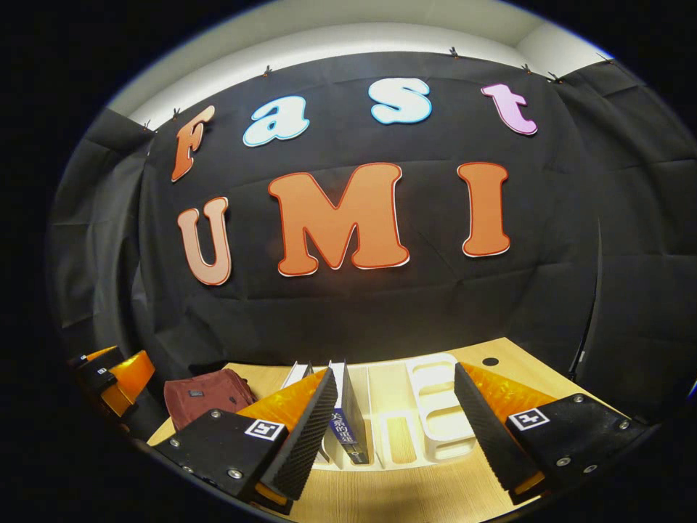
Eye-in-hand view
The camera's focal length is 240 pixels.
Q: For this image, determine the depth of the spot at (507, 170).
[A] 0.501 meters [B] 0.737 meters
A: [A] 0.501 meters
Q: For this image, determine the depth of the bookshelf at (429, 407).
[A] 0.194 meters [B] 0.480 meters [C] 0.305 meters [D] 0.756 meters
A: [C] 0.305 meters
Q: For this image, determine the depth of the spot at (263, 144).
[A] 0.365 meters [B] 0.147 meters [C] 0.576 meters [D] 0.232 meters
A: [C] 0.576 meters
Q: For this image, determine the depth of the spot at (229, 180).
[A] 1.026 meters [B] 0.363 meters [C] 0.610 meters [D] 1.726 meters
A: [C] 0.610 meters
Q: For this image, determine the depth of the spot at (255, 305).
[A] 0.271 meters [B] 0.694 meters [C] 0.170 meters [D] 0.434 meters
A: [B] 0.694 meters
